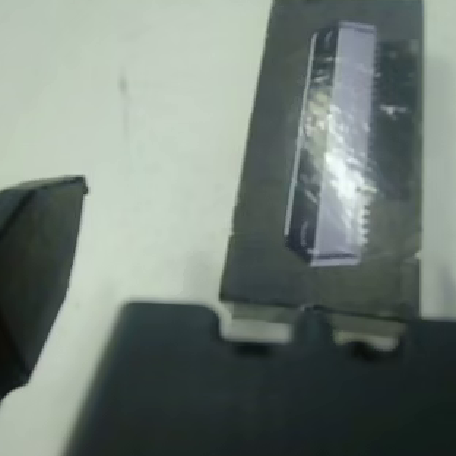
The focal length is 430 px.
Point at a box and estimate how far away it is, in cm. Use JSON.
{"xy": [325, 237], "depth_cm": 11.5}
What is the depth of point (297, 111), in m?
0.130
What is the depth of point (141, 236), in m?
0.151
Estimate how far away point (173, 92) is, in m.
0.173
